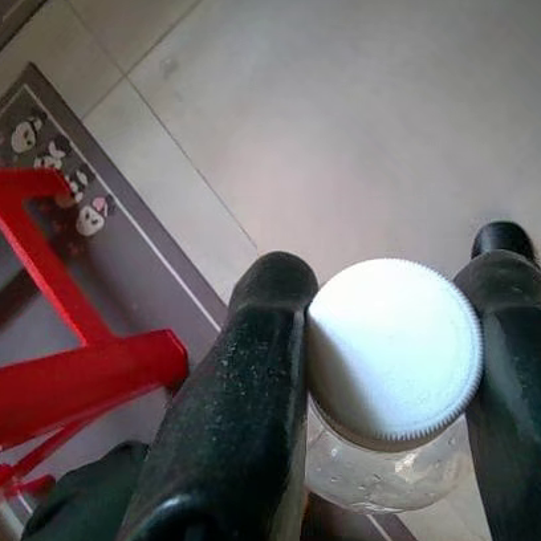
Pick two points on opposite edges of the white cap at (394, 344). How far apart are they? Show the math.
Physical span ≈ 2.8 cm
Edges: (394, 260), (394, 450)
Span in pixels = 450 − 260 = 190 px
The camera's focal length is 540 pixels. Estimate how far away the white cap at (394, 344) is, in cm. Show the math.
Depth = focal length × physical span ÷ span in pixels = 540 × 2.8 ÷ 190 = 8.0 cm
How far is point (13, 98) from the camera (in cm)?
73.3
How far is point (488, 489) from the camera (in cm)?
8.0
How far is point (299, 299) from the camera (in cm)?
8.5
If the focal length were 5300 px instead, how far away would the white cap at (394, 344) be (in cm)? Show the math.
Depth = focal length × physical span ÷ span in pixels = 5300 × 2.8 ÷ 190 = 78.1 cm
